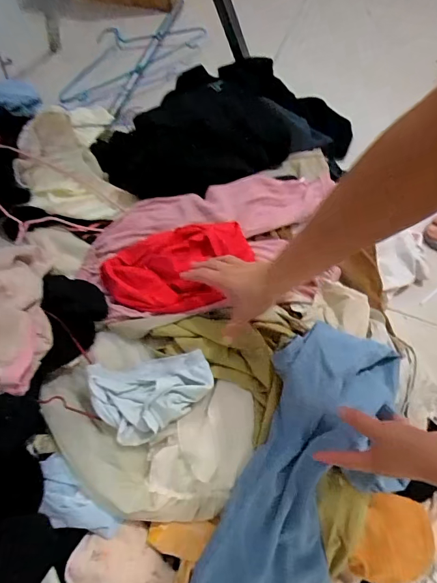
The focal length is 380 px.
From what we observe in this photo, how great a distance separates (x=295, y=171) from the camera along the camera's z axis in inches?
33.61

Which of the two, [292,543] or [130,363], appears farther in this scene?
[130,363]

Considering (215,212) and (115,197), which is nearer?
(215,212)

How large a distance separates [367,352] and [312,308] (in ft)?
0.415

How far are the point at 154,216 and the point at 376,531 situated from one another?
0.620 m

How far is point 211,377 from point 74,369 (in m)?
0.248

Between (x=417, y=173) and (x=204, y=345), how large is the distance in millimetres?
354

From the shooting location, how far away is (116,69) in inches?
43.63

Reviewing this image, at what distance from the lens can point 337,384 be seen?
1.651 ft

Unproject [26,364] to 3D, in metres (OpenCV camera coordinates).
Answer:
(-0.288, 0.109, 0.545)

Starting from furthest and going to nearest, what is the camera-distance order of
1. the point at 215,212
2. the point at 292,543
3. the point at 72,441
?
the point at 215,212 → the point at 72,441 → the point at 292,543

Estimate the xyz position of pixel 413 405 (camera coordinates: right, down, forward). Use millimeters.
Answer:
(311, 183, 614)

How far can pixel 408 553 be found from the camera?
1.778 ft

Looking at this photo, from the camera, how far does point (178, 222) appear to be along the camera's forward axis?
2.246 feet

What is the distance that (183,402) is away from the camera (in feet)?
1.714

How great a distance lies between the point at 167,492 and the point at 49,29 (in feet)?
3.886

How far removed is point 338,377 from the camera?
508mm

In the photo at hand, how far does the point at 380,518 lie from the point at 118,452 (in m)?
0.390

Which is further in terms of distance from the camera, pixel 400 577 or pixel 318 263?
pixel 400 577

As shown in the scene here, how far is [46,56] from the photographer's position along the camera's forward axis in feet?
3.547

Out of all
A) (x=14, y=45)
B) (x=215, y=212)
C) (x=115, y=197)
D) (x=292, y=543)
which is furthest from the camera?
(x=14, y=45)

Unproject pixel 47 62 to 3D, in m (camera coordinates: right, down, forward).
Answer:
(-0.497, -0.661, 1.097)

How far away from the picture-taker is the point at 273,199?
0.714 m
